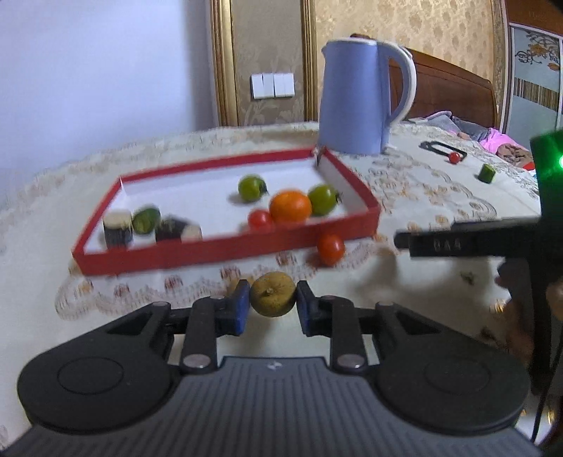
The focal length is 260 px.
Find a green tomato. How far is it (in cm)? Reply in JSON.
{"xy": [251, 186], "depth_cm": 31.1}
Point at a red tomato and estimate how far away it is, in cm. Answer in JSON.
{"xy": [331, 248], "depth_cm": 22.3}
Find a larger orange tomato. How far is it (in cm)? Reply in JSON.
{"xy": [288, 205], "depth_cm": 26.7}
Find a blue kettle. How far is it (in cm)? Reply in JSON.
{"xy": [356, 118], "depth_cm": 44.9}
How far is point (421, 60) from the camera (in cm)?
110.2
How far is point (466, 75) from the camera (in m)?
1.326
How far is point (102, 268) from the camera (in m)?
0.212
